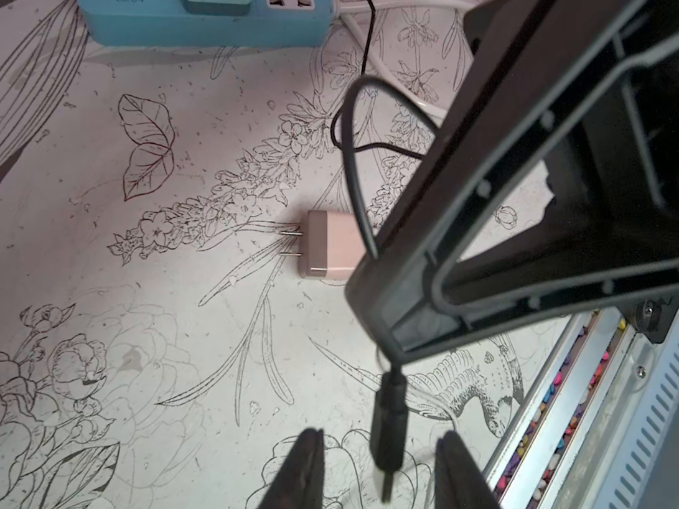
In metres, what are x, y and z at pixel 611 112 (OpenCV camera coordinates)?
(0.052, -0.025, 0.073)

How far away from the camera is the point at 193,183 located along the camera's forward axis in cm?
28.5

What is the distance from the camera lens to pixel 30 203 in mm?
261

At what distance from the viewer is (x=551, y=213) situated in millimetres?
107

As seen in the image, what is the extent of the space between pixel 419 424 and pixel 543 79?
0.275 meters

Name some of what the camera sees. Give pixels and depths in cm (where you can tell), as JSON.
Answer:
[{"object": "black plug", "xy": [389, 432]}, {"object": "pink wall adapter", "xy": [330, 252], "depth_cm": 27.3}, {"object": "black charging cable", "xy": [368, 46]}, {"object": "blue power strip", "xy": [129, 12], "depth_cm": 25.8}]

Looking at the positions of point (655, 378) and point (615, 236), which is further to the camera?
point (655, 378)

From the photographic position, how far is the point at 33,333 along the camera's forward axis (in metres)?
0.254

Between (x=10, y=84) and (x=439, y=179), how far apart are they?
0.296 m

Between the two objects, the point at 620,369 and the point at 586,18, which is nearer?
the point at 586,18

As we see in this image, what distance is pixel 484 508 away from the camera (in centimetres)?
7.1

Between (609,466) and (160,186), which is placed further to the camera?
(609,466)

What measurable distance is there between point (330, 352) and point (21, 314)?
6.88 inches

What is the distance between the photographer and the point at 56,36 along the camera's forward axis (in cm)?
27.6

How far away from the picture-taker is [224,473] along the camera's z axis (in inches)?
10.56

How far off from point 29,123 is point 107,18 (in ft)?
0.245

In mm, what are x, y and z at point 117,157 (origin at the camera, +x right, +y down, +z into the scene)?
(-136, -58, 275)

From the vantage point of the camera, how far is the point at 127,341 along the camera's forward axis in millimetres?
265
